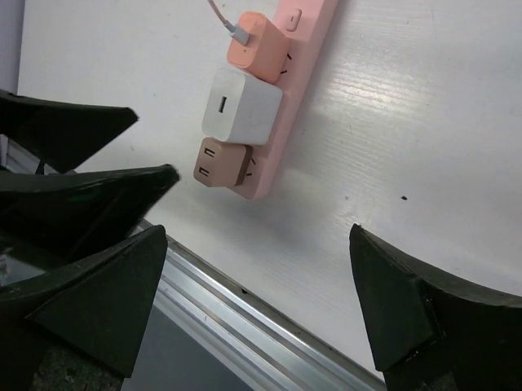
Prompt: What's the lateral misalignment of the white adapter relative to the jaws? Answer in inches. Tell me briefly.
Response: Roughly 0.6 in left.

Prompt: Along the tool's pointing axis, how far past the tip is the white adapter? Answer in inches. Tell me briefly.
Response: About 4.9 in.

